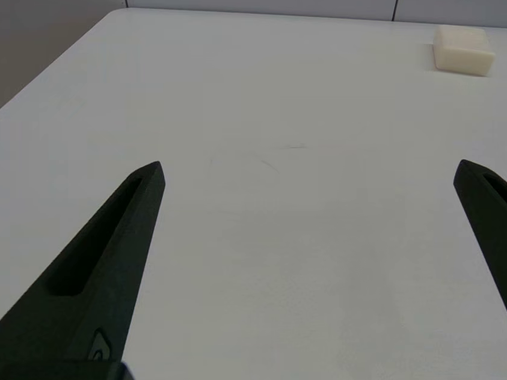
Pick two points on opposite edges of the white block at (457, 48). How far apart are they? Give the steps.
True span ≈ 6.7 cm
Opposite edges: (433, 46), (494, 53)
Span in pixels = √((494 - 433)² + (53 - 46)²) = 61 px
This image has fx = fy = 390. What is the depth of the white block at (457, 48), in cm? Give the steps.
Distance = focal length × true span / span in pixels = 390 × 6.7 / 61 = 42.8 cm
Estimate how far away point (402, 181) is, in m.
0.304
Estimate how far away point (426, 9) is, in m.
0.569
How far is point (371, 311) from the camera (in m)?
0.218
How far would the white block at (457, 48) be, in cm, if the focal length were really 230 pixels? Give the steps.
Distance = focal length × true span / span in pixels = 230 × 6.7 / 61 = 25.3 cm
